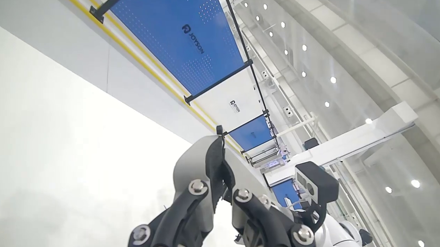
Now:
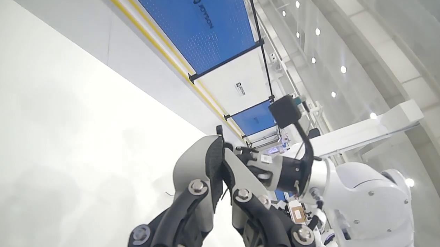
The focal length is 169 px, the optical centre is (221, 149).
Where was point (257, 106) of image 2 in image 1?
[253, 121]
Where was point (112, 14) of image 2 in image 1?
[110, 48]
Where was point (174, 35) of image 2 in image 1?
[169, 62]
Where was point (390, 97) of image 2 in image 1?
[382, 102]
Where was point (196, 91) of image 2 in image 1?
[192, 111]
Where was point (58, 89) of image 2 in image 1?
[61, 113]
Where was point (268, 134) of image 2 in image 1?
[266, 148]
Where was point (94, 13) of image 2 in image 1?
[93, 47]
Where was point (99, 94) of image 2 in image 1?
[96, 116]
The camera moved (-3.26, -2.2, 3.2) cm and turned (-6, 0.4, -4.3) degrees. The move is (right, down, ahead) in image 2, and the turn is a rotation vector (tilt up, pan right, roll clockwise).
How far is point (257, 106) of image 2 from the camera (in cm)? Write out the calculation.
In image 1: (253, 121)
Lens distortion: small
Without the rotation = (253, 121) rotated by (6, -0.4, 4.3) degrees = (255, 105)
Parallax in x = 255 − 257 = -2 px, too small to triangulate
Estimated depth ≈ 349.2 cm
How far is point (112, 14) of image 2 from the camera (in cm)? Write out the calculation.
In image 1: (110, 48)
Lens distortion: too large to triangulate
Estimated depth ≈ 121.8 cm
